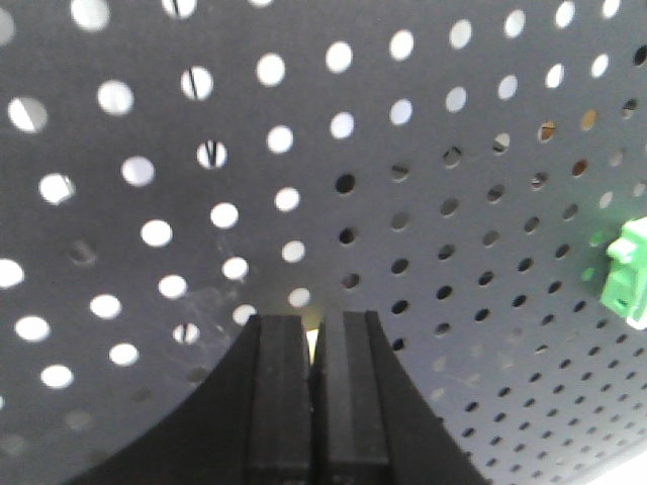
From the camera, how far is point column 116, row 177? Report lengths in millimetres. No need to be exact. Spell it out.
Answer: one hundred thirteen millimetres
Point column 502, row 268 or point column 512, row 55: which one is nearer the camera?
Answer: point column 512, row 55
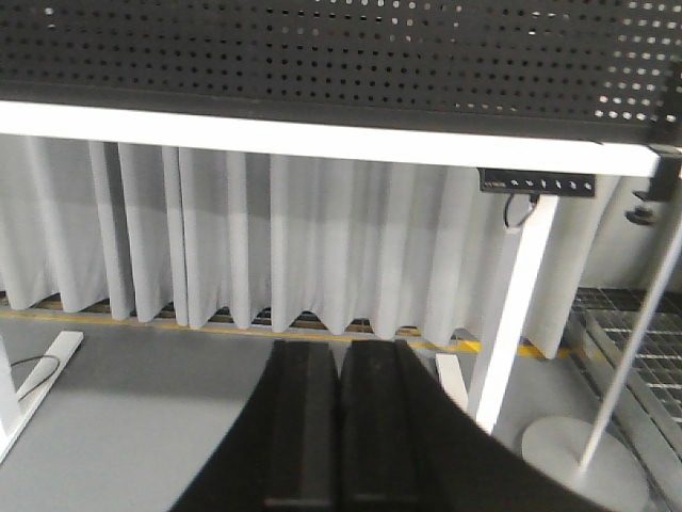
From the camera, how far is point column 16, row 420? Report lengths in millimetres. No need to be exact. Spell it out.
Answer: one thousand two hundred ten millimetres
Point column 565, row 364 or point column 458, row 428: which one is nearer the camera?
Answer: point column 458, row 428
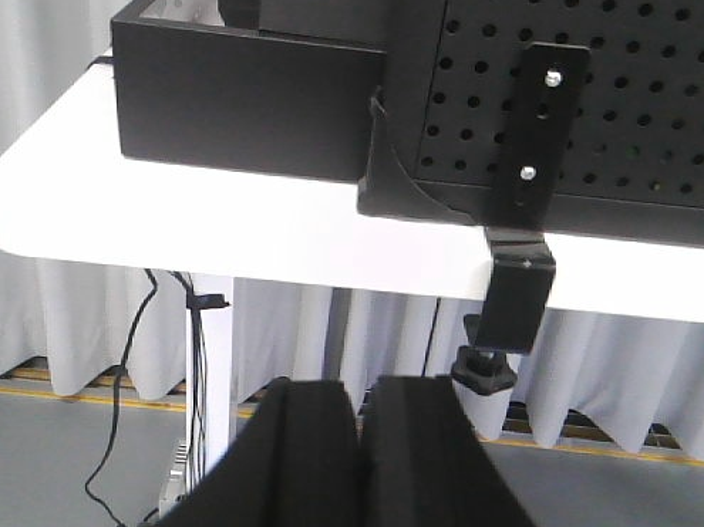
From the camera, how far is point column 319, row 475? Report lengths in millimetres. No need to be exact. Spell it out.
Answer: ninety millimetres
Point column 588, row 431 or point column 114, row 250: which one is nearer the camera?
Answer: point column 114, row 250
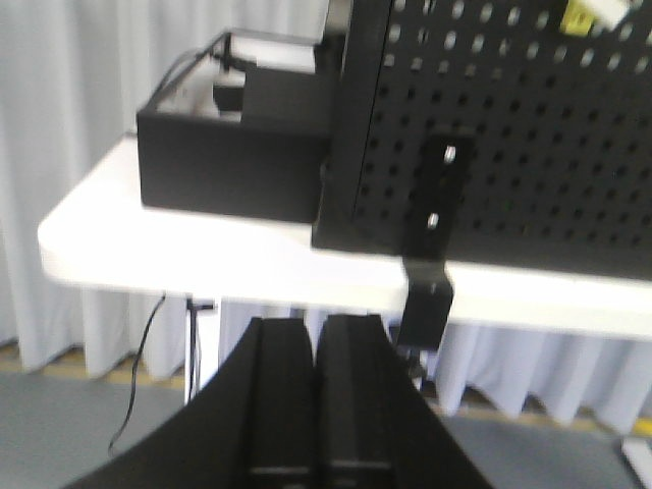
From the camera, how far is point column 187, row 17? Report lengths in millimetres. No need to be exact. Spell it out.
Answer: one thousand seven millimetres
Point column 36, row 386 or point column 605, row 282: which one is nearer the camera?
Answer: point column 605, row 282
